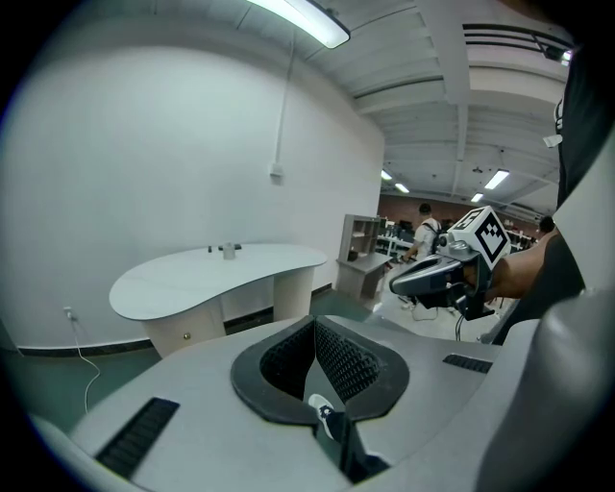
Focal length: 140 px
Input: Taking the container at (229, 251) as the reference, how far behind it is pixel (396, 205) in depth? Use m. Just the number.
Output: 4.22
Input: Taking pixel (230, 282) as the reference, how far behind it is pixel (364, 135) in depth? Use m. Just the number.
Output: 1.07
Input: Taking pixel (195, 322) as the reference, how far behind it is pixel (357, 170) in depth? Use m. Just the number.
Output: 1.28
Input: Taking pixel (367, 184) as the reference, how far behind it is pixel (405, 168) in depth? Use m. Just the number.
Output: 1.29
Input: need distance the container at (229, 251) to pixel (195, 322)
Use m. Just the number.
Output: 0.41
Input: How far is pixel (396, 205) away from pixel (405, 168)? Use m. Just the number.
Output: 1.95
